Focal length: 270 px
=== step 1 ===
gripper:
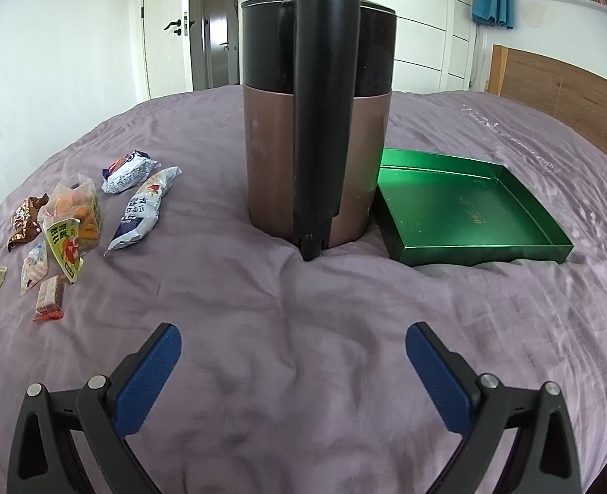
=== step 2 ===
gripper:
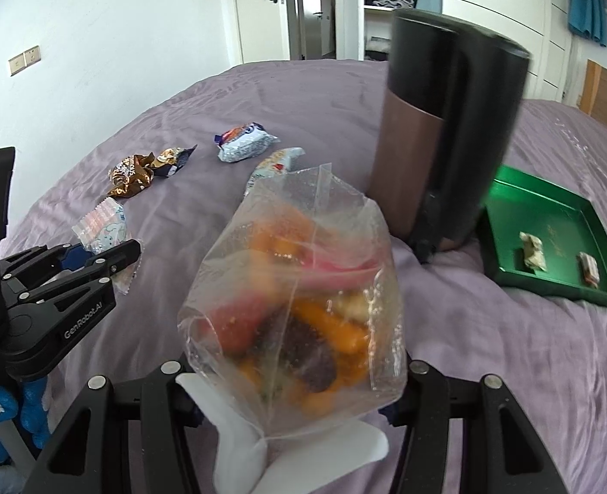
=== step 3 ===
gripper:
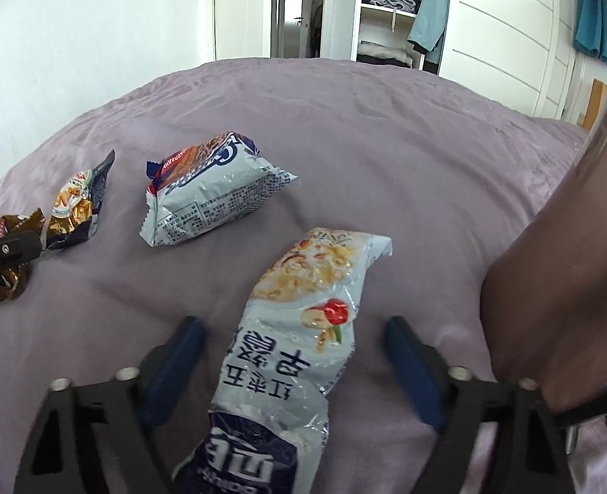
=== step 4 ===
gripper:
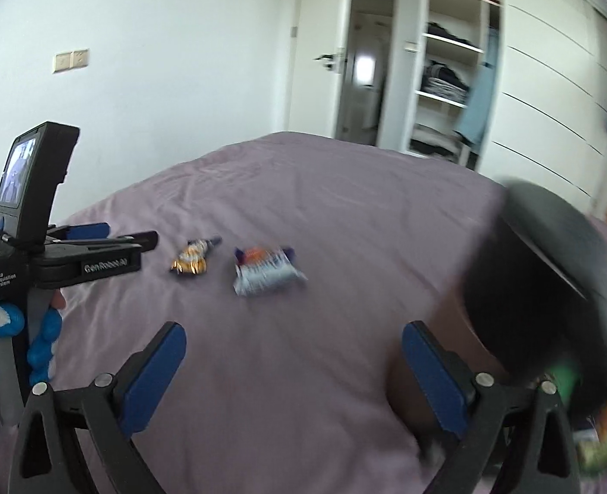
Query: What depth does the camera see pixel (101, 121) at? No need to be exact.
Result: 77 cm.
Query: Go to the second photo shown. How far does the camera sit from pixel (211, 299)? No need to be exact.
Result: 8 cm.
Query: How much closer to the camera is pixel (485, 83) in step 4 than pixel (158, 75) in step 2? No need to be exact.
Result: 18 cm.
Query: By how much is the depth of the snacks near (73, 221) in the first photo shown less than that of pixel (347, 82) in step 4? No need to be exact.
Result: 259 cm.
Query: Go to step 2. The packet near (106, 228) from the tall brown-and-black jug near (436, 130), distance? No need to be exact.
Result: 26 cm.
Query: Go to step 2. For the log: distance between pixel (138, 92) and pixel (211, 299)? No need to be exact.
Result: 152 cm.
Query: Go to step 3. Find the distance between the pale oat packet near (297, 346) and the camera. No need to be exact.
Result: 8 cm.
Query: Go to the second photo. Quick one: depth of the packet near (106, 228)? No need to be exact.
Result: 17 cm.
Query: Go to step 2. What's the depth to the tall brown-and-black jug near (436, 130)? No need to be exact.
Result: 17 cm.
